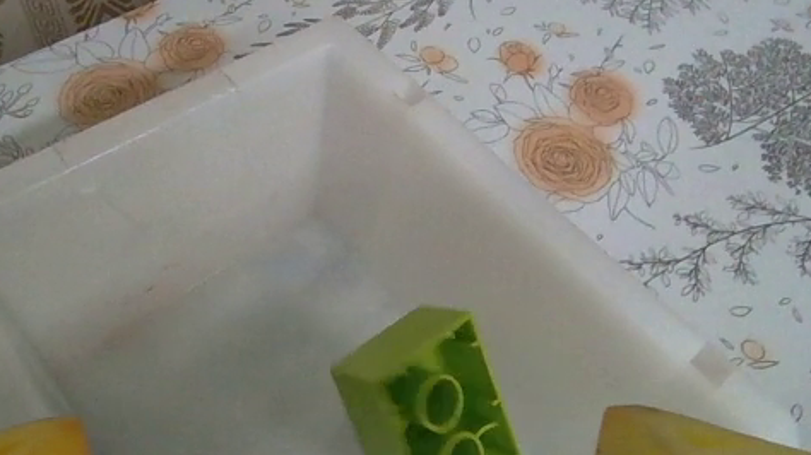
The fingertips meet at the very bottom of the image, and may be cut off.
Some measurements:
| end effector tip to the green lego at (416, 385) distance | 5 cm |
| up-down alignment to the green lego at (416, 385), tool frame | down 3 cm |
